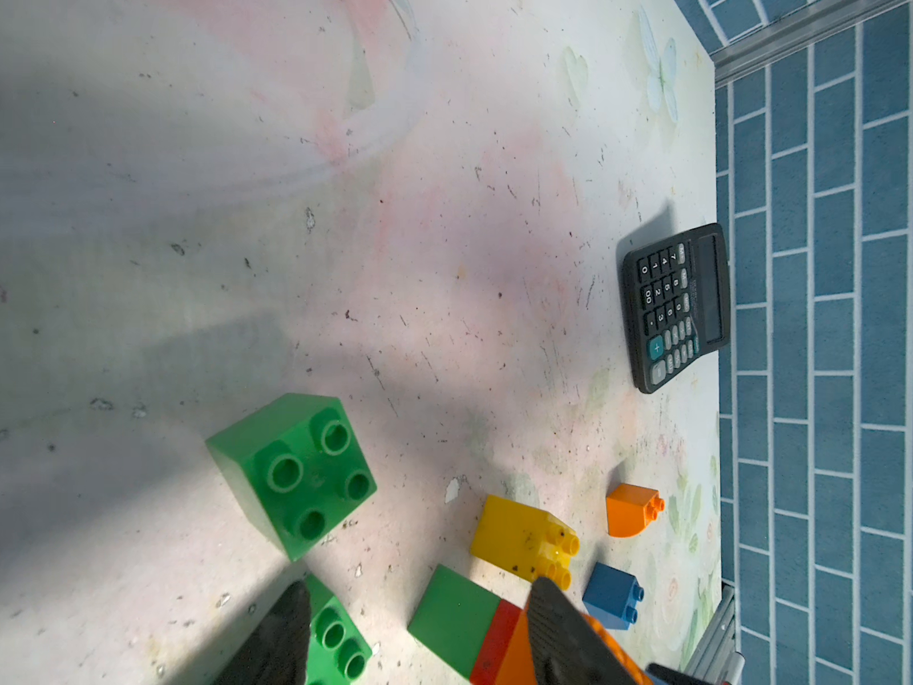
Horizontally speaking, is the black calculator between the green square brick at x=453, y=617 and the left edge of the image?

No

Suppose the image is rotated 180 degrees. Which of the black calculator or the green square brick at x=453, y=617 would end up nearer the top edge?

The green square brick

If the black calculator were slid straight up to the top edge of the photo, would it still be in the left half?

No

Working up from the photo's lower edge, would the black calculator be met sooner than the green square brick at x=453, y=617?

No

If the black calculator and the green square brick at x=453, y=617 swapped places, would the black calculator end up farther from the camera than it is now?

No

